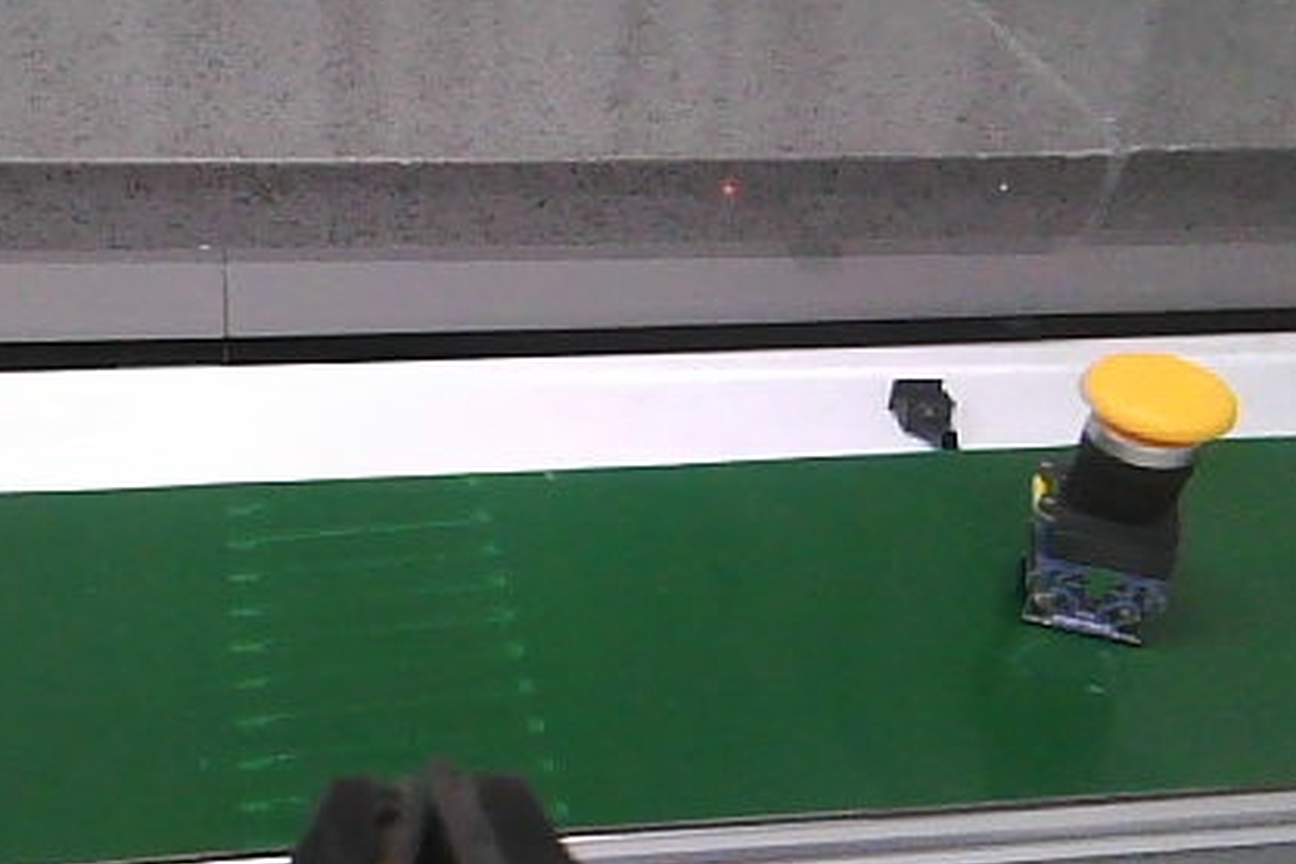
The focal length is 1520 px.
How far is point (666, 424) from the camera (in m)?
0.634
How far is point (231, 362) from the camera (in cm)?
66.3
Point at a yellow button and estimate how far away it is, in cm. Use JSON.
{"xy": [1154, 396], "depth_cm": 39.8}
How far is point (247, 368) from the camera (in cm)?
65.7
